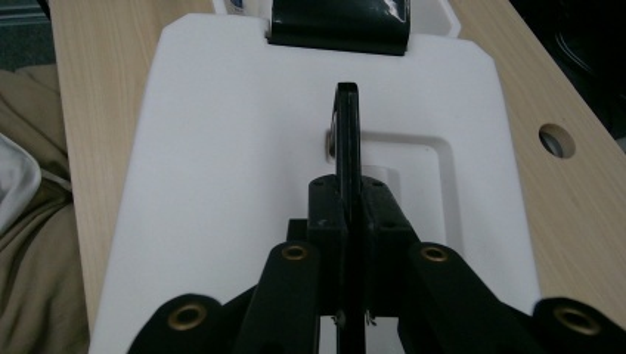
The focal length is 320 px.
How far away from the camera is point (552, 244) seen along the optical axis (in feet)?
1.106

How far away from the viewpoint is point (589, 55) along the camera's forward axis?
1460mm

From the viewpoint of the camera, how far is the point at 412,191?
0.140m

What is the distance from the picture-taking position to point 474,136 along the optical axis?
0.486 ft

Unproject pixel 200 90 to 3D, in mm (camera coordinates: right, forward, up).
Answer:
(-49, 138, 37)

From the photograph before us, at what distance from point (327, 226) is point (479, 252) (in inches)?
3.05

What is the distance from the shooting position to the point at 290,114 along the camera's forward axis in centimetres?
13.9

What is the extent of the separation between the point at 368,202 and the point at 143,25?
38.1 centimetres

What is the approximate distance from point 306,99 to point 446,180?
2.81 inches

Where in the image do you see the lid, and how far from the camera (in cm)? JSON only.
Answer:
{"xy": [223, 148], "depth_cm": 12.7}

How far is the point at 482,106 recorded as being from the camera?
0.517 feet

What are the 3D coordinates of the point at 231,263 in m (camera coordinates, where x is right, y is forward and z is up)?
(-0.027, 0.106, -0.029)

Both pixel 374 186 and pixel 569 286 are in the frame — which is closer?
pixel 374 186

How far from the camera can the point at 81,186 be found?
28.3 cm

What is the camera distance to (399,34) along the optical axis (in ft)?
0.492

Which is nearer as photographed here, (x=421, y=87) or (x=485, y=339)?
(x=485, y=339)

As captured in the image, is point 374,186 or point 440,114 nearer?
point 374,186

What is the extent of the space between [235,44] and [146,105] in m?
0.051
